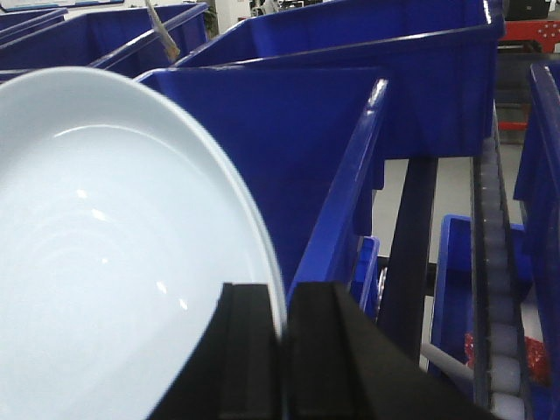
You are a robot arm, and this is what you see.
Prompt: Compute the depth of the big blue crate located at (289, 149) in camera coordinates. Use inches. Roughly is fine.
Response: Approximately 25 inches

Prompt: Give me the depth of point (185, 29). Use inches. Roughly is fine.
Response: Approximately 38 inches

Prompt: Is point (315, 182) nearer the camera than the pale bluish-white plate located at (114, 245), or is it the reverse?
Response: The pale bluish-white plate located at (114, 245)

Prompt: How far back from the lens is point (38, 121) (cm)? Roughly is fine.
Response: Approximately 17 centimetres

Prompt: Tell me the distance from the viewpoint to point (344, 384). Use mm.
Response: Approximately 79 millimetres

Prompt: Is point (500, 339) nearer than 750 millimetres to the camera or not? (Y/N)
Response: Y

